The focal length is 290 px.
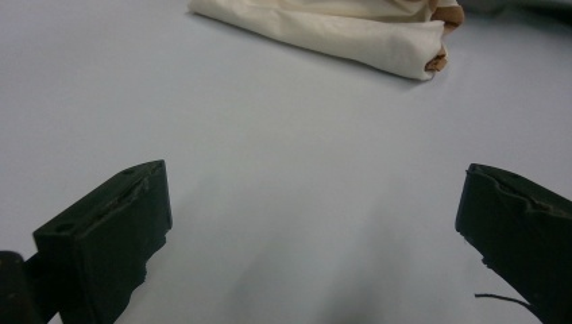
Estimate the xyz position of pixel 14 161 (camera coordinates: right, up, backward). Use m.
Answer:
(-0.149, 0.001, -0.160)

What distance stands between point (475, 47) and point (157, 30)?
283mm

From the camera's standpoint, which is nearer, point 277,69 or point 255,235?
point 255,235

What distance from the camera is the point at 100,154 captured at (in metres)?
0.16

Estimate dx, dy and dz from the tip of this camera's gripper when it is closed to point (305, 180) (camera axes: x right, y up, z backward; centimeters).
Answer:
(0.1, -0.2, -4.6)

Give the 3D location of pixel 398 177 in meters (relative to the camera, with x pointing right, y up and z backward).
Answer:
(0.063, -0.008, -0.163)

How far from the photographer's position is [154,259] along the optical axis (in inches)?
5.06

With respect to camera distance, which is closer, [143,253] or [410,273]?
[143,253]

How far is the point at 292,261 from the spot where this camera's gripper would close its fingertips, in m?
0.04

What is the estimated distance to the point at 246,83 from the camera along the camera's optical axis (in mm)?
211

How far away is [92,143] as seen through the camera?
0.17m

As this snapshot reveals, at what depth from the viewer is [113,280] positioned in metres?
0.06

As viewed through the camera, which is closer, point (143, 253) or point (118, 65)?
point (143, 253)

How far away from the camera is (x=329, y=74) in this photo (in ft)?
0.73

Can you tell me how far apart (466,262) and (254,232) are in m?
0.10

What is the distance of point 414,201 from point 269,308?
0.09m

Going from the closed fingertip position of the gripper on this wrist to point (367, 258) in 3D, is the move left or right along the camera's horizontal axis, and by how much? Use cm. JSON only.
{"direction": "right", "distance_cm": 2.8}

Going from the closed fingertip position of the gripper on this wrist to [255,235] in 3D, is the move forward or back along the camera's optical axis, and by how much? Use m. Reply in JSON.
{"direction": "forward", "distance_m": 0.024}

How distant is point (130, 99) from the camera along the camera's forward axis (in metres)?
0.20

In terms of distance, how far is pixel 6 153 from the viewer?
6.40 inches

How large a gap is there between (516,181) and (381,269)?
0.07 meters

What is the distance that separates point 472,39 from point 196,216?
0.29m

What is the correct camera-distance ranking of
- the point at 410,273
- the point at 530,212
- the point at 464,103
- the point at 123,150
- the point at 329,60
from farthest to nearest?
1. the point at 329,60
2. the point at 464,103
3. the point at 123,150
4. the point at 410,273
5. the point at 530,212

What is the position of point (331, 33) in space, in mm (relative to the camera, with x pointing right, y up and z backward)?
(35, 100, -226)

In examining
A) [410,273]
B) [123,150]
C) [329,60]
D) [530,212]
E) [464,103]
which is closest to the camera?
[530,212]

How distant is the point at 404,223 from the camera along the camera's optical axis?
145 millimetres

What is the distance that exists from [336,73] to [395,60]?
0.142 feet
